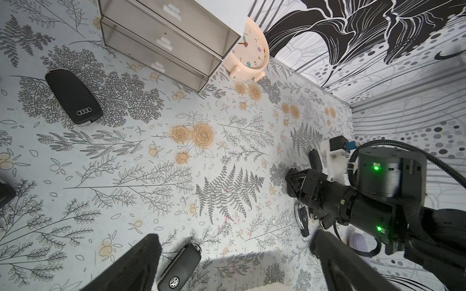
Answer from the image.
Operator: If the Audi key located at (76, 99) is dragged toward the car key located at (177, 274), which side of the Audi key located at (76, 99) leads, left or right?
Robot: right
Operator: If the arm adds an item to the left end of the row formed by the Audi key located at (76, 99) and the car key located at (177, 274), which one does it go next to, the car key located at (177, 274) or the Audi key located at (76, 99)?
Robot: the Audi key
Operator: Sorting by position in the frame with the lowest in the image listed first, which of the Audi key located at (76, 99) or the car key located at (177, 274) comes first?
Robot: the car key
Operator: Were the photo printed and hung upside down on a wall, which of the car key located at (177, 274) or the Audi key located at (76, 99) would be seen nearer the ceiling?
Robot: the car key
